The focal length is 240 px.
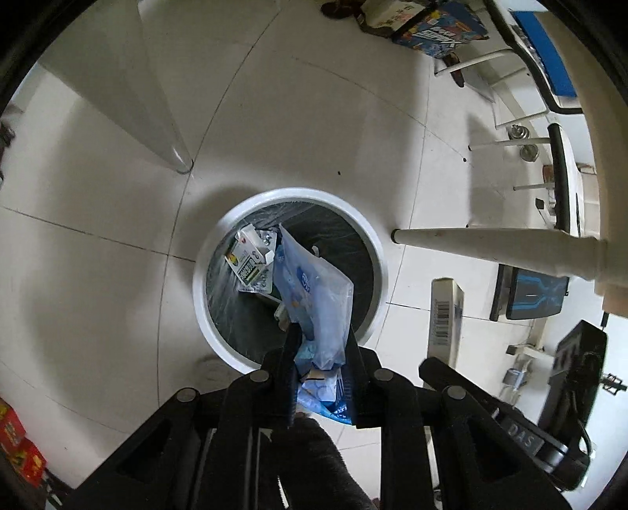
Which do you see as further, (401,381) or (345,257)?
(345,257)

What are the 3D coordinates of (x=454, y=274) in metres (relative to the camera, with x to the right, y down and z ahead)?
(0.483, 0.032, 0.753)

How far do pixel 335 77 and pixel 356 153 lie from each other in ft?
0.800

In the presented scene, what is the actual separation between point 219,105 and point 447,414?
623 mm

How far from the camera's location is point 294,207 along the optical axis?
339 millimetres

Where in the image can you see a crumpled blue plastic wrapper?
(314, 297)

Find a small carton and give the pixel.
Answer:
(249, 263)

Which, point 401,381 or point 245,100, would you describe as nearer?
point 401,381

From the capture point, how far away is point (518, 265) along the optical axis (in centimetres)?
28.5

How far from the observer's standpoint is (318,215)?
343 mm

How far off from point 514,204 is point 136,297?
1543 mm

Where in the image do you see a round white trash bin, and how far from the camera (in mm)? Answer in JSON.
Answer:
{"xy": [376, 251], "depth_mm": 302}

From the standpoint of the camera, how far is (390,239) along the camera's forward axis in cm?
63.0

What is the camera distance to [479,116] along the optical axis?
2.398 ft

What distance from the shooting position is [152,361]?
45.8 cm

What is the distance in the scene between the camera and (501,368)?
45.38 inches

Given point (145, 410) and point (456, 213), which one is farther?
point (456, 213)

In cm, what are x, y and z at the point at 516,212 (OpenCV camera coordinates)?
(102.7, -27.5, 90.5)

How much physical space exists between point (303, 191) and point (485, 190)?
875 millimetres

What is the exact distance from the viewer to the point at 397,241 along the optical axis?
0.606 m
